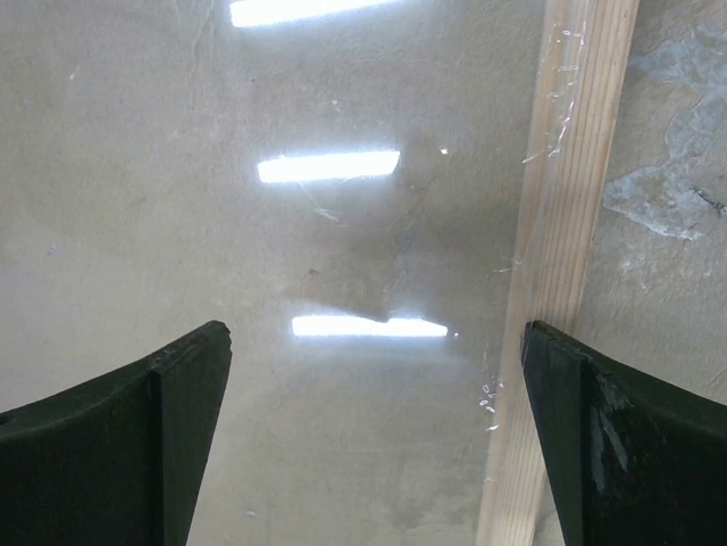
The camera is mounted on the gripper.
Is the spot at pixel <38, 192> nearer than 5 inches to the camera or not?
Nope.
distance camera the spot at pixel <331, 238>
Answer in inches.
7
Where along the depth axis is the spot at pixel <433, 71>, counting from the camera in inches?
6
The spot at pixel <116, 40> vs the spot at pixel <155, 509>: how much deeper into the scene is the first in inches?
3
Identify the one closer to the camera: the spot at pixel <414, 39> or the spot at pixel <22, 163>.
spot at pixel <414, 39>
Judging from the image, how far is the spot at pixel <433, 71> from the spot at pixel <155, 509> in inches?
5
